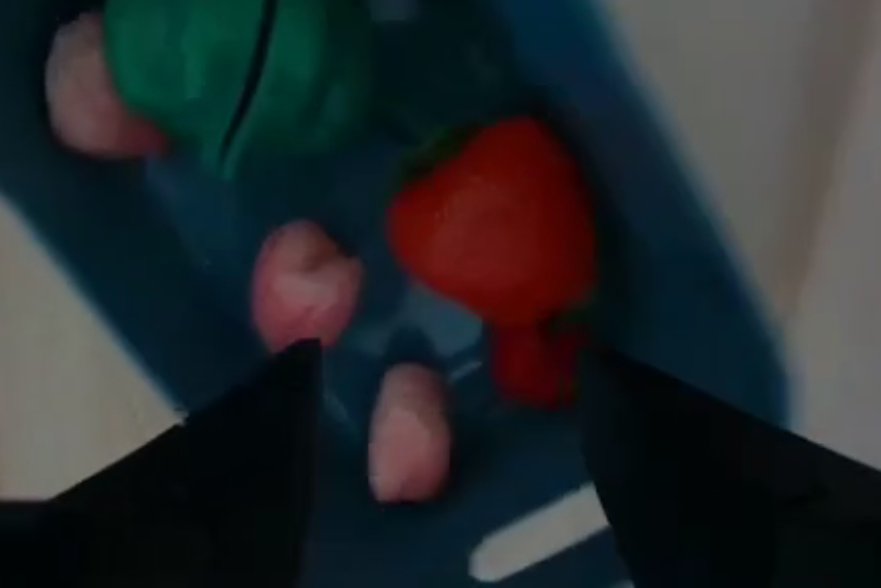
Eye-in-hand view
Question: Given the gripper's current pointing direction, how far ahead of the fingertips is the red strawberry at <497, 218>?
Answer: 2.6 centimeters

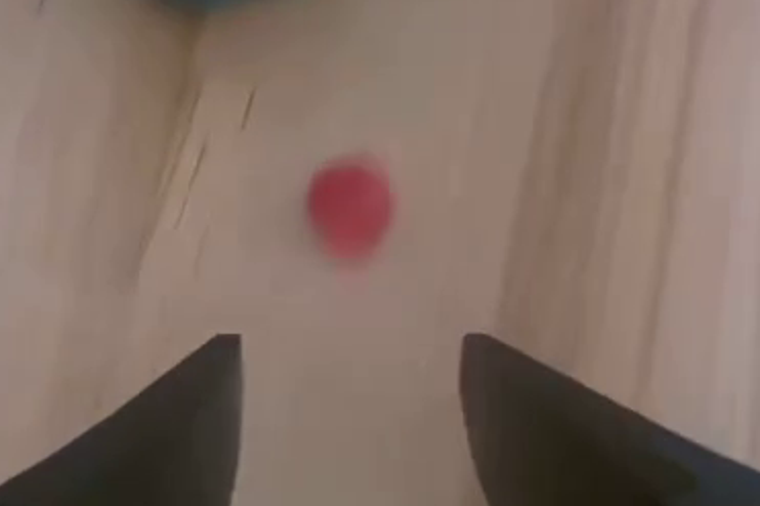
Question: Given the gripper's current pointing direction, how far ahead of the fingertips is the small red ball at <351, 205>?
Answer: 8.7 centimeters

